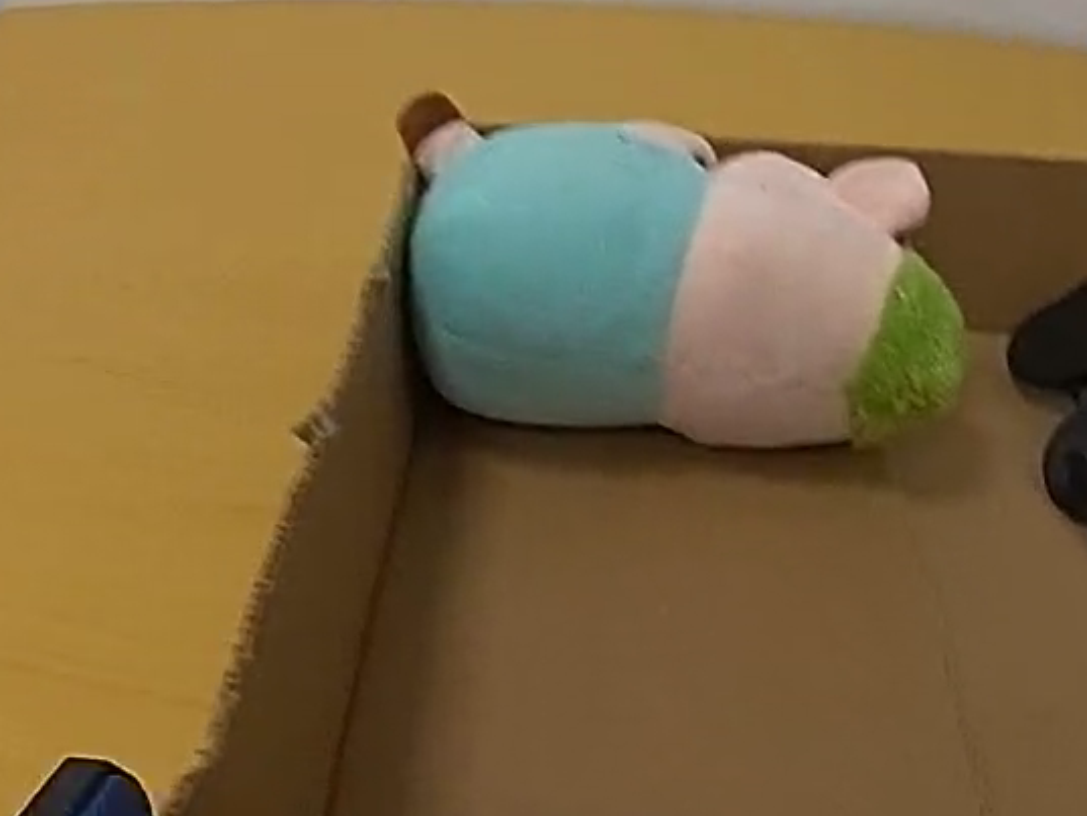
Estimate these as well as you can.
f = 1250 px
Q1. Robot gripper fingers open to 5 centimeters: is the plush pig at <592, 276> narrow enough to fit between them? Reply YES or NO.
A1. NO

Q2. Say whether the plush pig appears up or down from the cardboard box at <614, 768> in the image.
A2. Up

